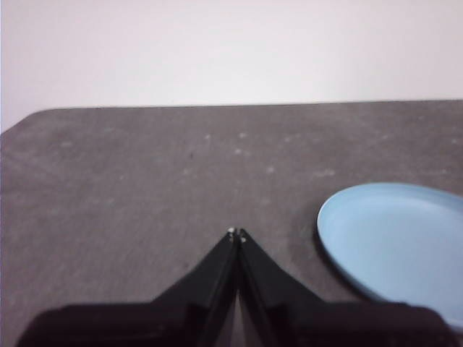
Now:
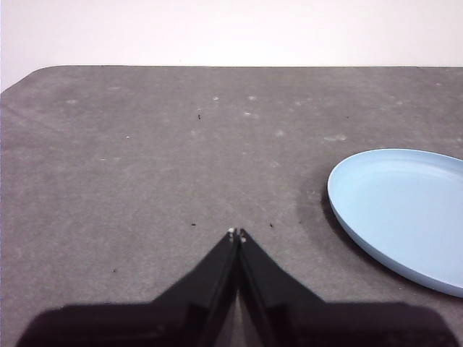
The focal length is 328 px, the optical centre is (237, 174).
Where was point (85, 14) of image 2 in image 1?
[81, 60]
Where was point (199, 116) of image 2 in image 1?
[191, 155]
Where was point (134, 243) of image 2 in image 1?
[127, 287]
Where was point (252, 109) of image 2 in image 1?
[242, 146]
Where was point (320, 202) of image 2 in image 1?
[311, 238]
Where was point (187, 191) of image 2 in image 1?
[180, 231]
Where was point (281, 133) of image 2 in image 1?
[272, 169]
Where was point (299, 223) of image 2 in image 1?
[292, 260]
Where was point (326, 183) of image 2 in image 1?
[316, 218]
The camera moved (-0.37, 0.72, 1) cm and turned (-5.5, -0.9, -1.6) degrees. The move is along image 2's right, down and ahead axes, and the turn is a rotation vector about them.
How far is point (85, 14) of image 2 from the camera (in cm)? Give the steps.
Match in image 1: (81, 60)
Lens distortion: small
With the camera's turn undone = (81, 60) rotated by (5.5, 0.9, 1.6) degrees = (85, 20)
Disparity in y = 20 - 14 = 6 px, too small to triangulate
Depth ≈ 68.5 cm
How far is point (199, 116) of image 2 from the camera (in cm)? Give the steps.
Match in image 1: (191, 155)
Lens distortion: small
With the camera's turn undone = (191, 155) rotated by (5.5, 0.9, 1.6) degrees = (197, 122)
Disparity in y = 122 - 116 = 6 px, too small to triangulate
Depth ≈ 51.9 cm
